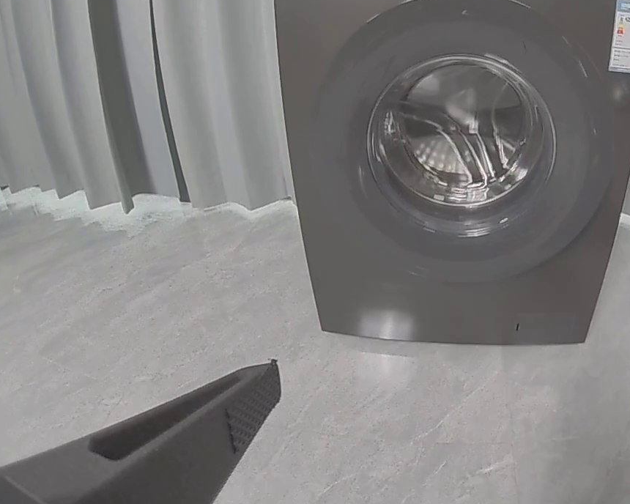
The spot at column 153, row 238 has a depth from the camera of 1.398 m.
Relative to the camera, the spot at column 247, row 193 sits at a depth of 1.393 m.
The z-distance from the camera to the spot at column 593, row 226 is 0.536 m.
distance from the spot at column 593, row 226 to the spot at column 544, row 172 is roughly 0.149 m
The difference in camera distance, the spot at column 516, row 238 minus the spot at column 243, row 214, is -0.904 m.
